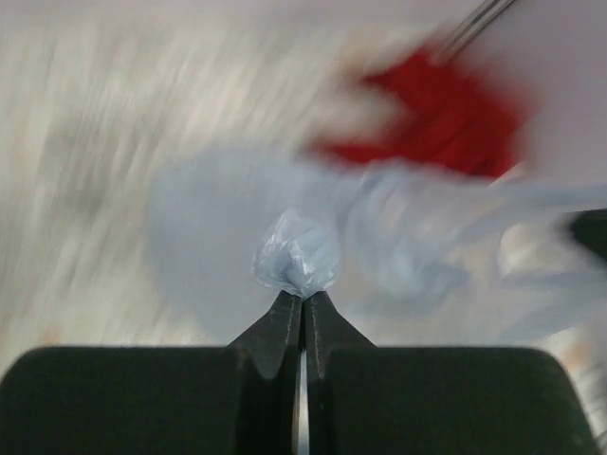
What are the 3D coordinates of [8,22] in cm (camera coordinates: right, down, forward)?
(-30.6, -21.3, 42.7)

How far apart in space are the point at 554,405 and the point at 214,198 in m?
0.456

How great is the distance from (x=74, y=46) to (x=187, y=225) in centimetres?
23.1

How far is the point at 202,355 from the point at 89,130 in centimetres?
46.7

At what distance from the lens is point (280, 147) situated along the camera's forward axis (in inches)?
20.49

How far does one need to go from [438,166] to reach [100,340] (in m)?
0.489

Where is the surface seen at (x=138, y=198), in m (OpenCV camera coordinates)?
(-0.174, -0.030, 0.433)

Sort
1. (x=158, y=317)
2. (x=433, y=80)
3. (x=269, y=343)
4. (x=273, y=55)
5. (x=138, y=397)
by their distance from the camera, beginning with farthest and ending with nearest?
(x=433, y=80)
(x=273, y=55)
(x=158, y=317)
(x=269, y=343)
(x=138, y=397)

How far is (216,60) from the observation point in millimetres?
517

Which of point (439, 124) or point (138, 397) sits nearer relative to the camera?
point (138, 397)

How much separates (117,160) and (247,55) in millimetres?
223

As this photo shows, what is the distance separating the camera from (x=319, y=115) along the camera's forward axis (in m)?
0.559

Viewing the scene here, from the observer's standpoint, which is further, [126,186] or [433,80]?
[433,80]

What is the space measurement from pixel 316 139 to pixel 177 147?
0.590 ft

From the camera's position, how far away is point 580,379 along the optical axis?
0.636m

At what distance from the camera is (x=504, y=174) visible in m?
0.700

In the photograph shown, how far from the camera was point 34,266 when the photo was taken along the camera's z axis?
0.379 m

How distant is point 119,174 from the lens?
0.432m

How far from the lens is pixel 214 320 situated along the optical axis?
432mm

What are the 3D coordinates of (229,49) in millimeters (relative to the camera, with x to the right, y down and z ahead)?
(-96, -229, 528)

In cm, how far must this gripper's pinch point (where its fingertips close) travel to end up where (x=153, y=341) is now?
30.9

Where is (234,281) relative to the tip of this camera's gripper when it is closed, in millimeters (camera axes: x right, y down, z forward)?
(-77, 39, 303)

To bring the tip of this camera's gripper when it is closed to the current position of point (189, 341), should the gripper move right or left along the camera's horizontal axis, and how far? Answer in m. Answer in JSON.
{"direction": "left", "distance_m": 0.118}

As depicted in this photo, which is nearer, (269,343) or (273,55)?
(269,343)

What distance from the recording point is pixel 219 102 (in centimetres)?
50.2

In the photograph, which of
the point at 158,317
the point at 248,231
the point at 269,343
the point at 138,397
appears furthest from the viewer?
the point at 248,231

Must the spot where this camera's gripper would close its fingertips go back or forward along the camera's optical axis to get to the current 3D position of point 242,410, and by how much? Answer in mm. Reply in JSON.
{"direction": "back", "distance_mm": 113}
